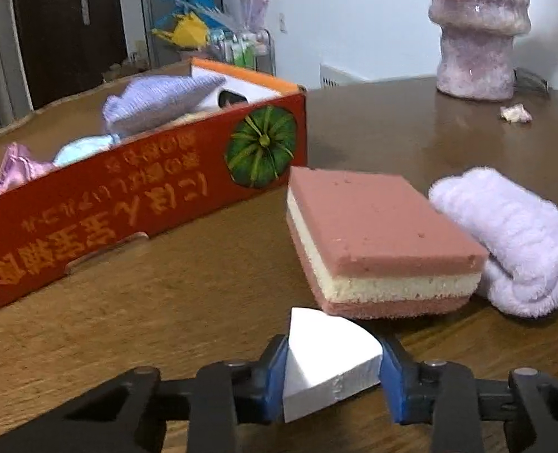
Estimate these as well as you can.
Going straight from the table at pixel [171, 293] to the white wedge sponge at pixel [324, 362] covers 12 centimetres.
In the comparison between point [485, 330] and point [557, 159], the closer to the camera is point [485, 330].
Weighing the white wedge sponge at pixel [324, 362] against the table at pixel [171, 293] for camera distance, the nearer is the white wedge sponge.
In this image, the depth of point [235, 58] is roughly 175 centimetres.
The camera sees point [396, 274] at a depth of 15 centimetres.
